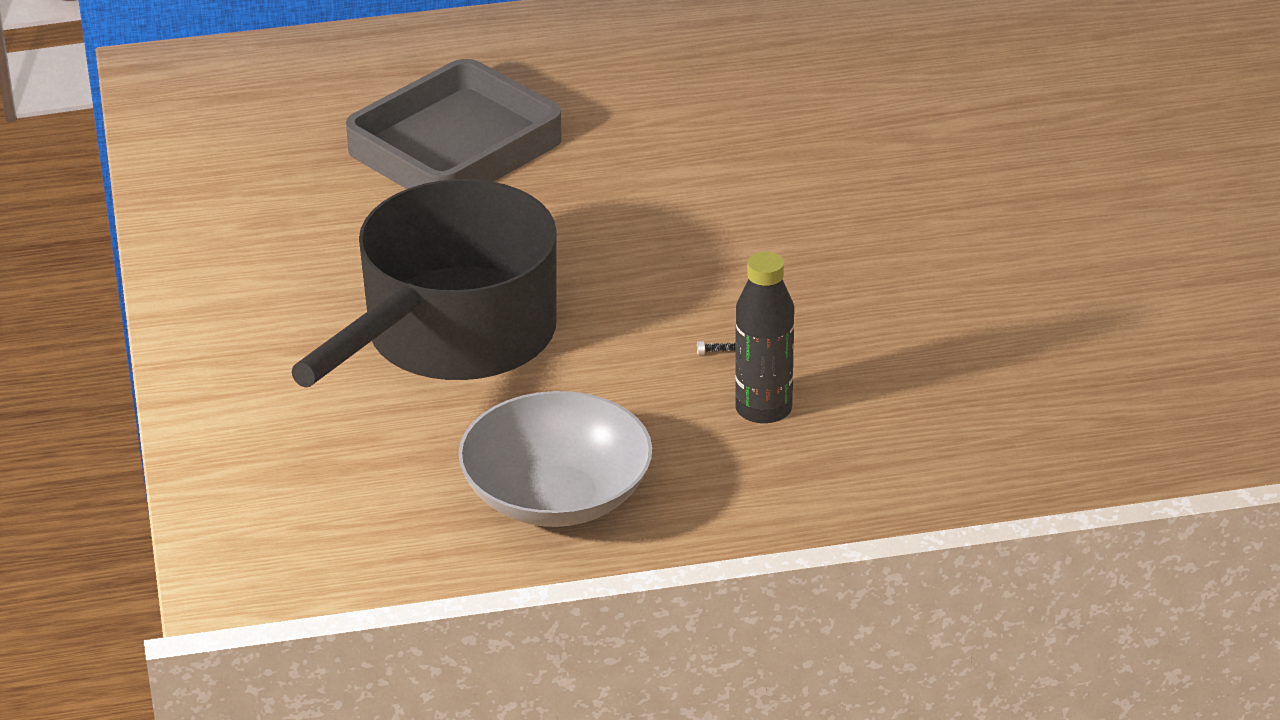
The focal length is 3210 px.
From where the picture was taken, the bolt at (714,347) is about 2.8 metres away.
From the viewpoint of this photo, the bottle at (764,342) is 2.6 metres away.
Taking depth into account, the bowl at (555,457) and the bolt at (714,347) are 0.2 metres apart.
The distance between the lens and the pot at (451,255) is 2.9 metres.
The camera is separated from point (118,344) by 4.3 metres.
The distance from the camera to the bowl at (555,457) is 2.7 metres.
Point (630,441) is at a depth of 2.6 metres.
From where the picture was taken, point (155,102) is about 3.1 metres away.
